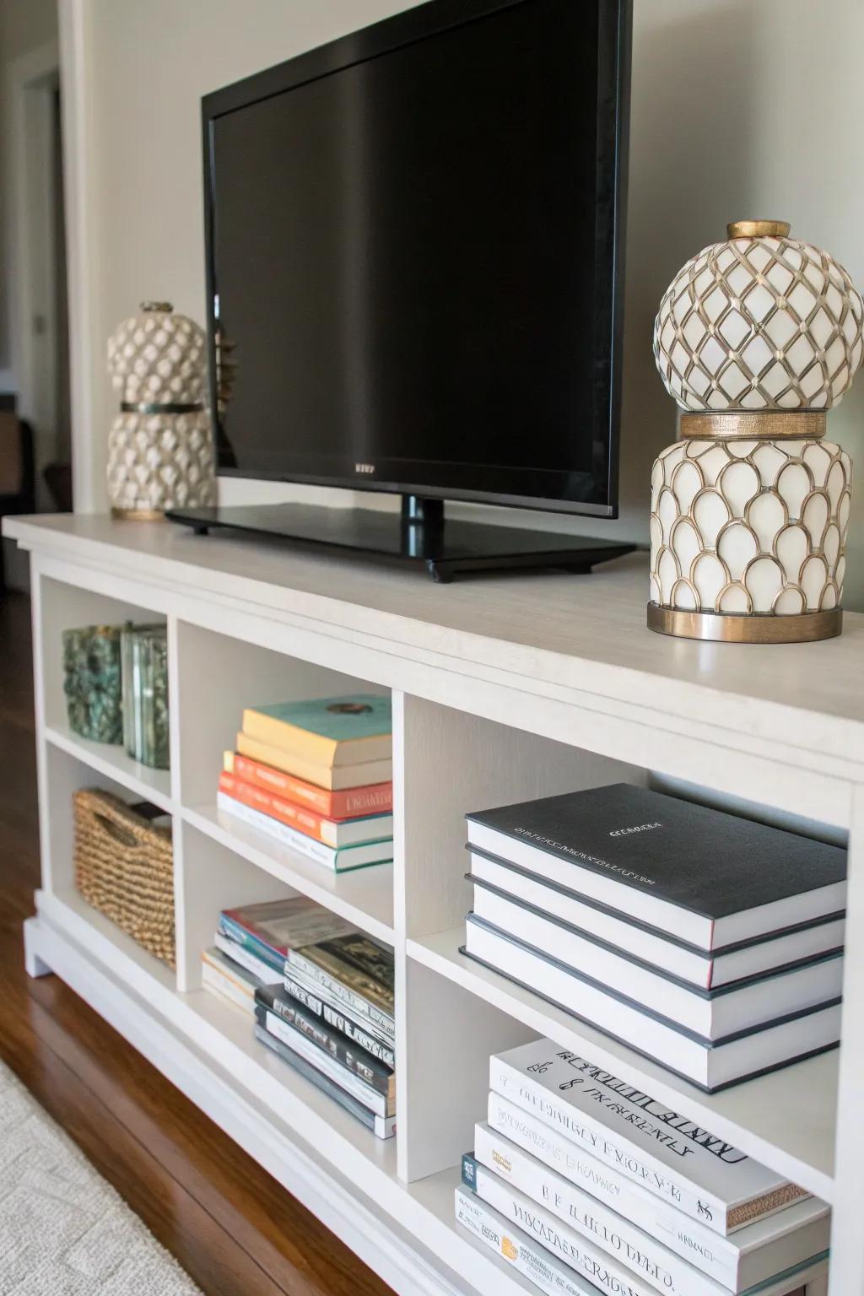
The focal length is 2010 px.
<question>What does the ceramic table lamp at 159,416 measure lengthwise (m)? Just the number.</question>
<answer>0.27</answer>
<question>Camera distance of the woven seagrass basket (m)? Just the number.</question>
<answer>2.35</answer>
